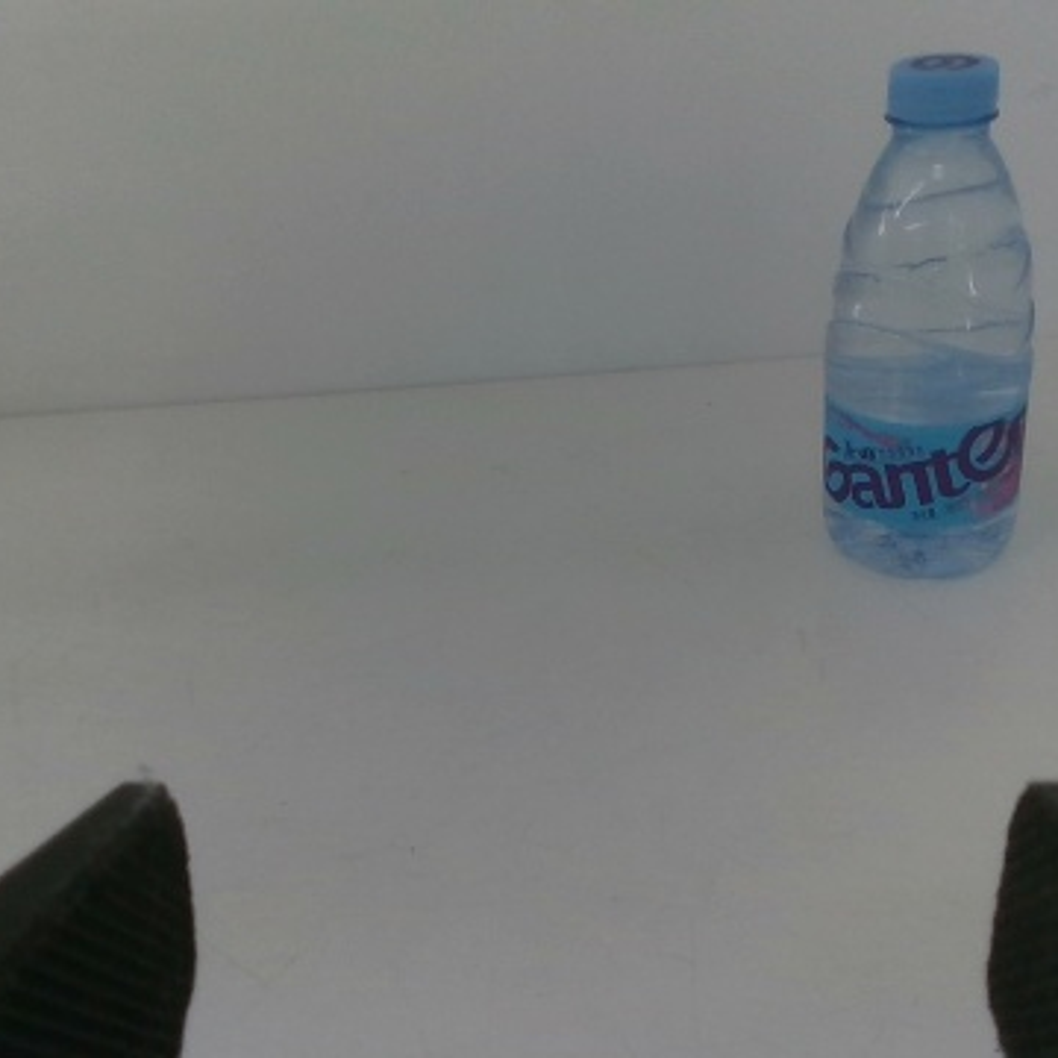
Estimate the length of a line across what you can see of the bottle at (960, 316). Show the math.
True span ≈ 6.0 cm
Edge pixels: (837, 310), (1033, 320)
Apparent span = sqrt((1033 - 837)^2 + (320 - 310)^2) = 196 px
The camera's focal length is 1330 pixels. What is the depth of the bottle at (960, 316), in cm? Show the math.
Depth = focal length * true span / apparent span = 1330 * 6.0 / 196 = 40.7 cm
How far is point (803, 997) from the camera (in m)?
0.311
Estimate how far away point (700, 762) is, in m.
0.386
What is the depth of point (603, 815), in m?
0.371
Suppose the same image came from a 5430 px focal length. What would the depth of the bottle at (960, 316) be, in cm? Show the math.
Depth = focal length * true span / apparent span = 5430 * 6.0 / 196 = 166.2 cm
